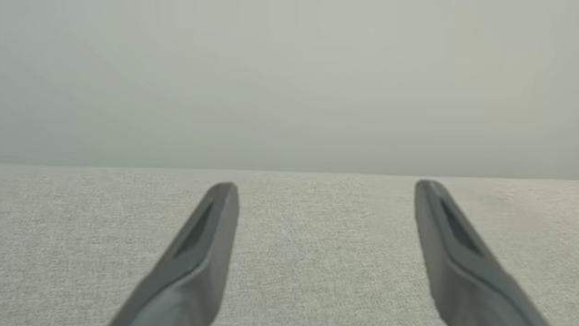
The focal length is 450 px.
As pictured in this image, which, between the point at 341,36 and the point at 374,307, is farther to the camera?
the point at 341,36

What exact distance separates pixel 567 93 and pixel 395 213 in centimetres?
40.8

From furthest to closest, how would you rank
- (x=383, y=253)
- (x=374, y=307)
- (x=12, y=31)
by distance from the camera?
(x=12, y=31), (x=383, y=253), (x=374, y=307)

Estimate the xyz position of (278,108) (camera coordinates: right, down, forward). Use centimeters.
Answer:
(-1.3, -6.5, 53.3)

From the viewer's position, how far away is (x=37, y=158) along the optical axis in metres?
0.505

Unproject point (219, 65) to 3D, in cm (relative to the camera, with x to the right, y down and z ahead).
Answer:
(-7.5, -10.8, 49.2)

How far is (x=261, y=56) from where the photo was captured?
1.627 feet

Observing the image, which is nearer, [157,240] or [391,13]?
[157,240]

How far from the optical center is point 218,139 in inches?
21.16

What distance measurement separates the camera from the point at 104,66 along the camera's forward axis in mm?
466

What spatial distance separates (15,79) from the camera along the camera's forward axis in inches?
17.85

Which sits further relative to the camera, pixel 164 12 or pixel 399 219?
pixel 164 12

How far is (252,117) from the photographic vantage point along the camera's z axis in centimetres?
53.2

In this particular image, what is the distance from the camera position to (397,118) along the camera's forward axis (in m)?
0.574

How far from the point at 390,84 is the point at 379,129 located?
0.205 feet

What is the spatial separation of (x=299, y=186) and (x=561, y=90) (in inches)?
17.64

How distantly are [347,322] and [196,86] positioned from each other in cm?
33.2

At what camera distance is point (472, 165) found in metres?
0.640

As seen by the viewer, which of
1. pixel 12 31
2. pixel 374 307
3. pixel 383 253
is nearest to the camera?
pixel 374 307

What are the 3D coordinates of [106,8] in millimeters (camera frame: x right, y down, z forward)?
(-178, -150, 439)

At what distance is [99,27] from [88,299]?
0.996 feet

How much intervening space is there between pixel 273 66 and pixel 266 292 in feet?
1.007

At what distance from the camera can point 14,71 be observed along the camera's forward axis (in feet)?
1.472
